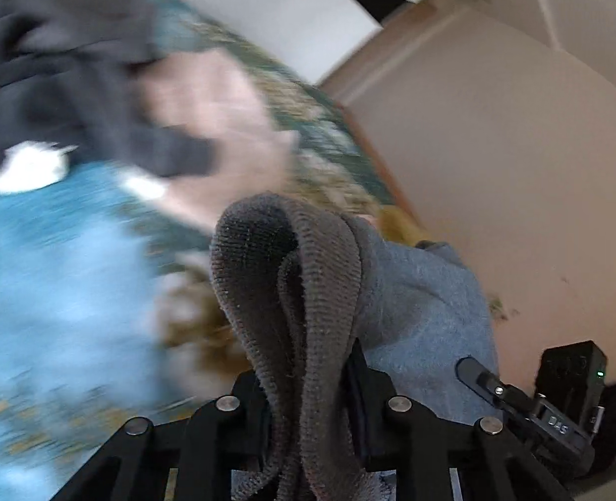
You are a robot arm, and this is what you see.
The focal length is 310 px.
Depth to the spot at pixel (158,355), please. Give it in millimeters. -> Looks like 210 millimeters.
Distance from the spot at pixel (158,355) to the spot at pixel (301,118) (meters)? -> approx 0.847 meters
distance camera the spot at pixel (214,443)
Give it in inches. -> Close to 2.3 inches.
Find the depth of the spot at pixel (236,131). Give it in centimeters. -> The spot at pixel (236,131) sits about 41.9 centimeters away.
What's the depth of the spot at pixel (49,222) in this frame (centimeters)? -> 19.1 centimeters.
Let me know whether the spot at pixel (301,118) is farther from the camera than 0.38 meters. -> Yes.
